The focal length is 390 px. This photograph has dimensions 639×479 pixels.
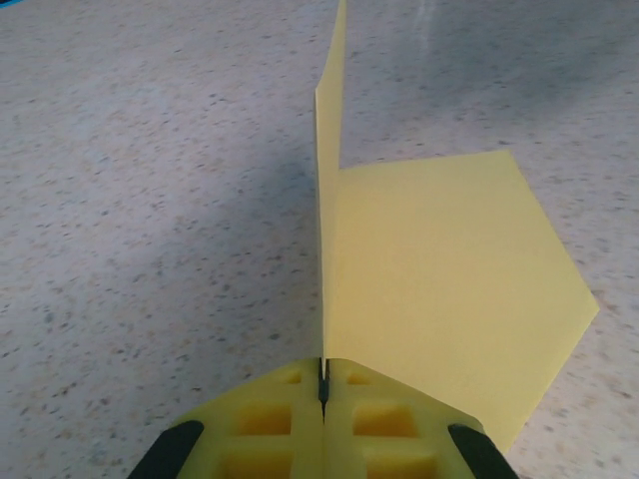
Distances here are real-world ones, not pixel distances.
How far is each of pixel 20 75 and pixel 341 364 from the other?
0.354 metres

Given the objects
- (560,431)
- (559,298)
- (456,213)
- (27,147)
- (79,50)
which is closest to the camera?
(560,431)

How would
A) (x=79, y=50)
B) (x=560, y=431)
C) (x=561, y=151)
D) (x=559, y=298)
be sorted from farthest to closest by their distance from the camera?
(x=79, y=50)
(x=561, y=151)
(x=559, y=298)
(x=560, y=431)

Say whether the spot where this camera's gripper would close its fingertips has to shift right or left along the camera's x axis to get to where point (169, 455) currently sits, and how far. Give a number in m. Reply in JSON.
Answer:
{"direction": "left", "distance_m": 0.023}

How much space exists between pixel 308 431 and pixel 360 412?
0.013 meters

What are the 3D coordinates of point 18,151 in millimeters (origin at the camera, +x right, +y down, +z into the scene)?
(-196, -57, 251)

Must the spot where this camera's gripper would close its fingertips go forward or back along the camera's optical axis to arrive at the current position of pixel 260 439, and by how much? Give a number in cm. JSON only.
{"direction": "back", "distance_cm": 3.4}

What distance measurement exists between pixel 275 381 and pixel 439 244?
13.2cm

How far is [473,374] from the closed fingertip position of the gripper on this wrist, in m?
0.091

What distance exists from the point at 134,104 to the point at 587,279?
0.962 feet

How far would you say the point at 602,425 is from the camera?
0.481 feet

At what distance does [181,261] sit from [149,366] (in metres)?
0.053

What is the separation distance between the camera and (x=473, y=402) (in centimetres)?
15.1

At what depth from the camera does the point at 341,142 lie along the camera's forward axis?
0.236 meters

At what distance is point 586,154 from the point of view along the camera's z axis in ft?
0.728

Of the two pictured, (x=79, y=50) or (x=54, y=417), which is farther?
(x=79, y=50)

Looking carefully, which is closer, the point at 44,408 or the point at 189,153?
the point at 44,408

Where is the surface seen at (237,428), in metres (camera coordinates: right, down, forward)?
(-0.014, 0.033, 0.068)

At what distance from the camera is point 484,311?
0.170 m

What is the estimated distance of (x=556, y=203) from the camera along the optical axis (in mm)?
204

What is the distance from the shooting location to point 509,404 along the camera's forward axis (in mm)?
151

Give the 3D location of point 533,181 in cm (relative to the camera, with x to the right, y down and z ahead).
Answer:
(11.8, -3.2, 21.3)

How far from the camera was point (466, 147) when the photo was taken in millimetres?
230

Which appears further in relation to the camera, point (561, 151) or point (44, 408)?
point (561, 151)

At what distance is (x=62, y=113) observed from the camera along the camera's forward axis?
0.885 ft

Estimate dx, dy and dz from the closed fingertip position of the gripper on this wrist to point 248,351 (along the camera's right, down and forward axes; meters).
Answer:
(-0.033, 0.015, 0.077)

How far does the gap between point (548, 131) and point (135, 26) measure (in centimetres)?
33.3
